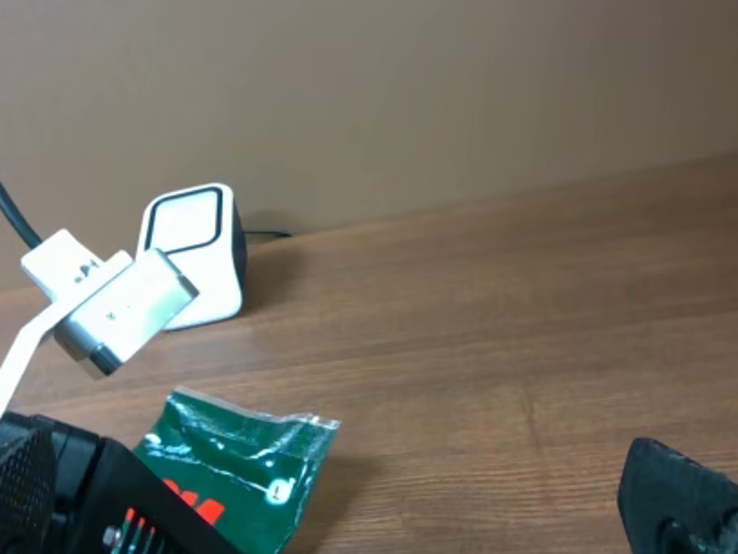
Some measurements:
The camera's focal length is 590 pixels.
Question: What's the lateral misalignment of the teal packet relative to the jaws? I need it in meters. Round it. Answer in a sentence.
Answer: Measured sideways from the fingers, the position of the teal packet is 0.06 meters left.

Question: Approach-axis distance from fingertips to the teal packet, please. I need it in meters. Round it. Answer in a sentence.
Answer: The gripper's remaining advance to be level with the teal packet is 0.18 meters.

